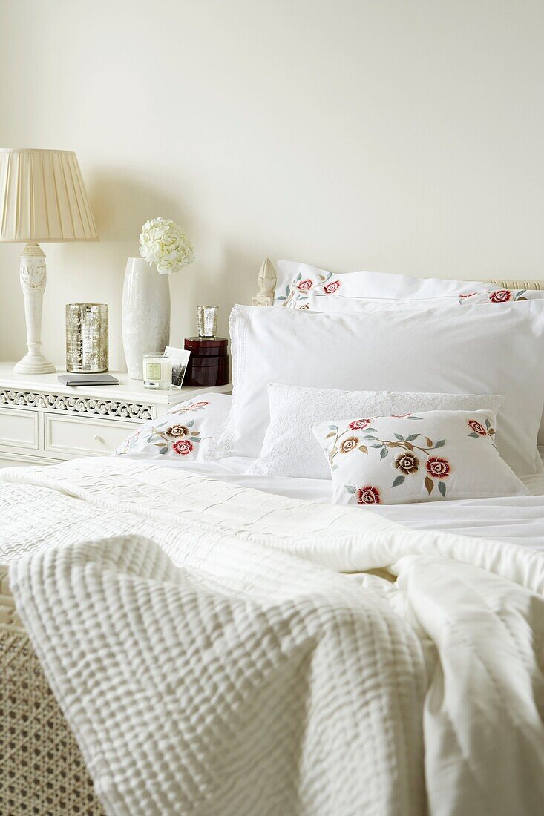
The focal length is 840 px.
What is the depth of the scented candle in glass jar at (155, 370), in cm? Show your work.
Edges: (156, 354), (156, 389)
Actual size ≈ 11.9 cm
Size in pixels = 389 − 354 = 35 px
Distance from the camera = focal length × actual size ÷ size in pixels = 840 × 11.9 ÷ 35 = 285.6 cm
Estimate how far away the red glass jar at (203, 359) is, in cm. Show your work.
Edges: (206, 338), (206, 387)
Actual size ≈ 17.2 cm
Size in pixels = 387 − 338 = 49 px
Distance from the camera = focal length × actual size ÷ size in pixels = 840 × 17.2 ÷ 49 = 294.9 cm
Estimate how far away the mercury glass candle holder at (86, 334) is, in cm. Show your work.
Edges: (86, 303), (86, 374)
Actual size ≈ 25.9 cm
Size in pixels = 374 − 303 = 71 px
Distance from the camera = focal length × actual size ÷ size in pixels = 840 × 25.9 ÷ 71 = 306.4 cm
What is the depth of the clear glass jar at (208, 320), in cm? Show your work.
Edges: (207, 306), (206, 339)
Actual size ≈ 11.7 cm
Size in pixels = √((207 − 206)² + (339 − 306)²) = 33 px
Distance from the camera = focal length × actual size ÷ size in pixels = 840 × 11.7 ÷ 33 = 297.8 cm
